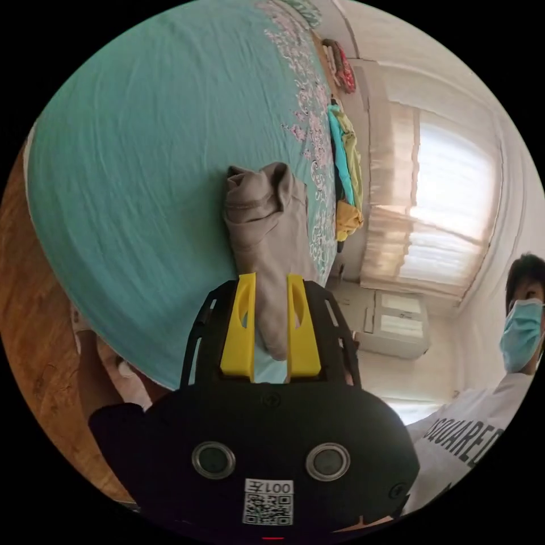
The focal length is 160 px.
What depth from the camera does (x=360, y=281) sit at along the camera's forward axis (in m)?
2.575

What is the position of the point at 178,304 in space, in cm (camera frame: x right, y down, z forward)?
(-8.8, 2.6, 12.9)

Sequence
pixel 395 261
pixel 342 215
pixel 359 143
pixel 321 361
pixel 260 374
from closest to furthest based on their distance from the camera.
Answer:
pixel 321 361 < pixel 260 374 < pixel 342 215 < pixel 359 143 < pixel 395 261

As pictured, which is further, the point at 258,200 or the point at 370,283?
the point at 370,283

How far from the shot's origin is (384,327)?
1921mm

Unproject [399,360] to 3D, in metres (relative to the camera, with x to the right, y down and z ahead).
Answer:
(1.981, 1.341, 1.870)

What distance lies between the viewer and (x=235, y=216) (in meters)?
0.141

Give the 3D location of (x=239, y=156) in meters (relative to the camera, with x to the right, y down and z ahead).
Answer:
(-0.043, -0.145, 0.159)

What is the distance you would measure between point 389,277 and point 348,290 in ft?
2.447

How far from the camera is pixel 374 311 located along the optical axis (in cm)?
216.8

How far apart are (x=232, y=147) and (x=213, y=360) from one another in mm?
206

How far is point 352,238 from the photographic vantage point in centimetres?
219.7

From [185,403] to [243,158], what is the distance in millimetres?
230

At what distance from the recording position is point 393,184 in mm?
1409

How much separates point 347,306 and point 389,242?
116.3 centimetres

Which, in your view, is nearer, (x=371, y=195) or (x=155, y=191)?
(x=155, y=191)

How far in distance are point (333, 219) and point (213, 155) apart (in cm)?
75.9

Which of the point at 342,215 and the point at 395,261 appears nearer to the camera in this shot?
the point at 342,215

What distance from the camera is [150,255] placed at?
100mm

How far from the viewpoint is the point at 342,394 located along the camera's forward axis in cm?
4.6

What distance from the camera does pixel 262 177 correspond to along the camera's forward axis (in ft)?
0.449

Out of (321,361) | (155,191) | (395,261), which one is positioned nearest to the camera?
(321,361)
